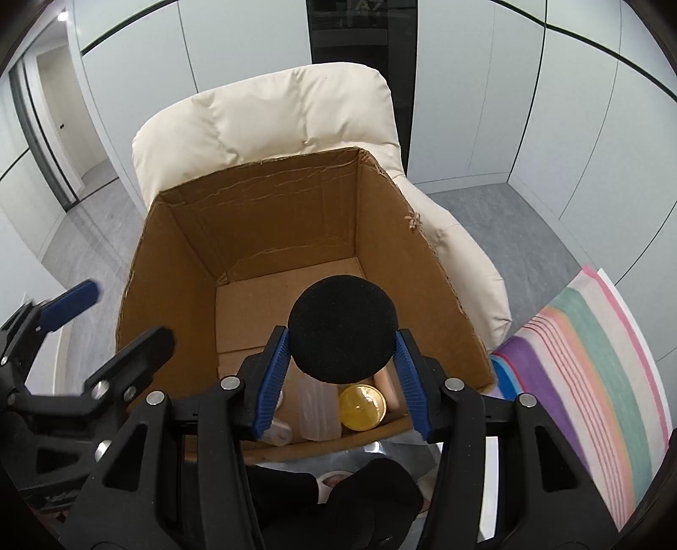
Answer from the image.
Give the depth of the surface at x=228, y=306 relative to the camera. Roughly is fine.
~16 inches.
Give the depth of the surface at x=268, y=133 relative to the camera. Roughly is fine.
~17 inches.
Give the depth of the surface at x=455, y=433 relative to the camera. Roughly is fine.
~2 inches.
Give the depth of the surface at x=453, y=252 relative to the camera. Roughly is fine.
~13 inches.
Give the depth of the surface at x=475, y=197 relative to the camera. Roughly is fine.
~48 inches.
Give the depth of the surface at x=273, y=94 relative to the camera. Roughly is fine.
~16 inches.
